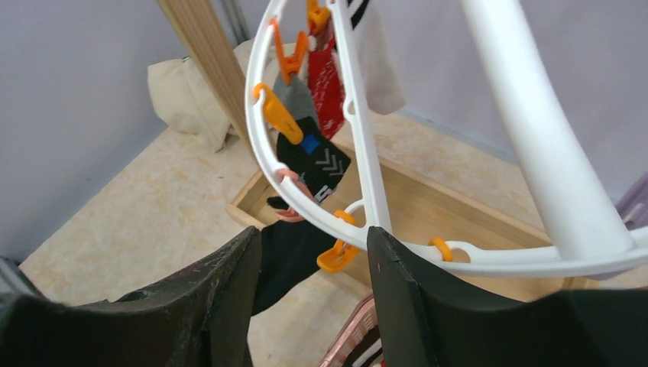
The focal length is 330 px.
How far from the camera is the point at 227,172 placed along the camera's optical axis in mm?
699

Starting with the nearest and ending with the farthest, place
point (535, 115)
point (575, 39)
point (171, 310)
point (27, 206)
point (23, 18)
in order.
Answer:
point (171, 310), point (535, 115), point (575, 39), point (23, 18), point (27, 206)

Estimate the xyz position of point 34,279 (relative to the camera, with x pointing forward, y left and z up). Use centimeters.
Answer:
(62.3, 55.4, -17.9)

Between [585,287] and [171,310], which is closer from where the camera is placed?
[171,310]

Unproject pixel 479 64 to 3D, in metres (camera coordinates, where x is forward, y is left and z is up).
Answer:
(0.567, -0.269, 0.209)

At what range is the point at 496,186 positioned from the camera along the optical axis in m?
0.627

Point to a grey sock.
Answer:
[294,98]

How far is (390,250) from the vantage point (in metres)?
0.110

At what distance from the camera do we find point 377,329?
469mm

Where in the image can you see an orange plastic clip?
[336,256]

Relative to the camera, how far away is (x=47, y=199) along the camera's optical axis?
675 mm

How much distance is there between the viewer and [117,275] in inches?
24.05

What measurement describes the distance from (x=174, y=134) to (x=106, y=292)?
14.09 inches

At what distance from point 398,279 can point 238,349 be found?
2.27 inches

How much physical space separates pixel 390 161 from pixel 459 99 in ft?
0.622

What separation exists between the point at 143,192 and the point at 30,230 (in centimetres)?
23.9

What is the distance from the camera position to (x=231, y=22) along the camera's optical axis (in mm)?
846

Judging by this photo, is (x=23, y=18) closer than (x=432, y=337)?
No

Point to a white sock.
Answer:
(378, 69)

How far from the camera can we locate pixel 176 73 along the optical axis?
67.4 cm

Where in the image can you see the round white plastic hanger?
(359, 145)
